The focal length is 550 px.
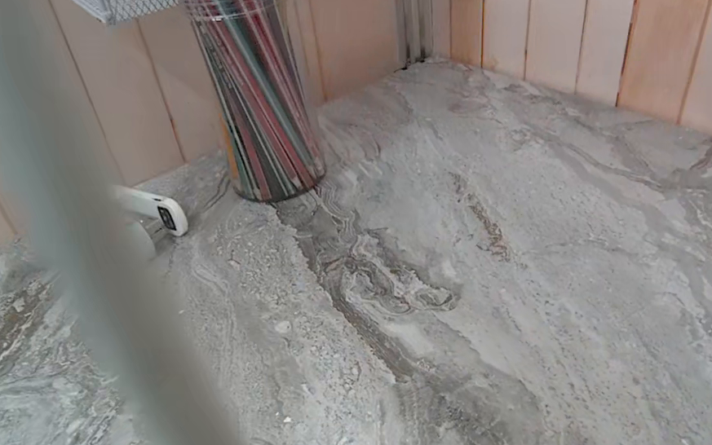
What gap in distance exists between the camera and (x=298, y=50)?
447 millimetres

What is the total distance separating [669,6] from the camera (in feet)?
1.638

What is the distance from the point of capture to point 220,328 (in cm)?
35.1

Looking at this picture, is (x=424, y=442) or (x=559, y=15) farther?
(x=559, y=15)

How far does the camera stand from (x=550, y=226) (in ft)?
1.272

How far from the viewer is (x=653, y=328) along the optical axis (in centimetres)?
29.6

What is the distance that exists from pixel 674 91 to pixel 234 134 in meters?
0.400

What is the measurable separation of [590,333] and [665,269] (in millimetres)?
76

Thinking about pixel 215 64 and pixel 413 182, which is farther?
pixel 413 182

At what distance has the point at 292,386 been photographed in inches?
11.87

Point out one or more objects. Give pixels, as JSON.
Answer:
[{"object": "white cable", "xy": [139, 333]}]

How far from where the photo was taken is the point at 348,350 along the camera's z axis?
31.7 centimetres

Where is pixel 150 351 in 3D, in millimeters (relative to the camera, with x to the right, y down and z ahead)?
(-25, 15, 66)

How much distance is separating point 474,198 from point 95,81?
39.4 centimetres

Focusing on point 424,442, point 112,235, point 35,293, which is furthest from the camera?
point 35,293

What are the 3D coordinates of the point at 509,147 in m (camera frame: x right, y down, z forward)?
(0.135, -0.059, 0.491)

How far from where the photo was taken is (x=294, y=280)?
38.0cm

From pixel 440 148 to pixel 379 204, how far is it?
97 millimetres
